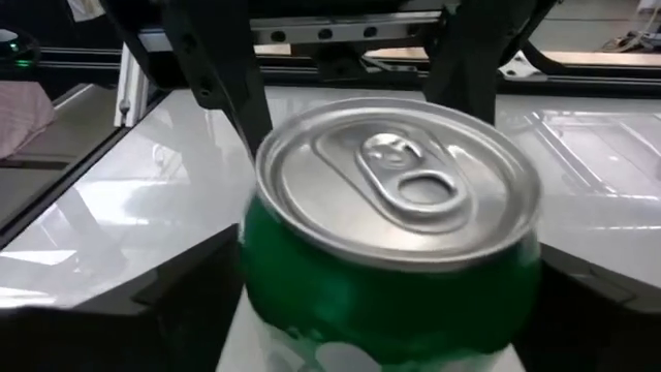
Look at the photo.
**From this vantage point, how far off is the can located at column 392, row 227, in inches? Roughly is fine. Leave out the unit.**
3

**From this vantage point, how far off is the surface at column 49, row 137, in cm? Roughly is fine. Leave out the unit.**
158

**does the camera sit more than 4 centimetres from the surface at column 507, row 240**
yes

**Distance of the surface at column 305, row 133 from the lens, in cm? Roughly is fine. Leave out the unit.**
10

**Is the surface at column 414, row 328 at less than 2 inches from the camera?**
no

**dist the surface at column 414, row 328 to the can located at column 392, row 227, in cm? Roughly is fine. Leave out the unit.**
2

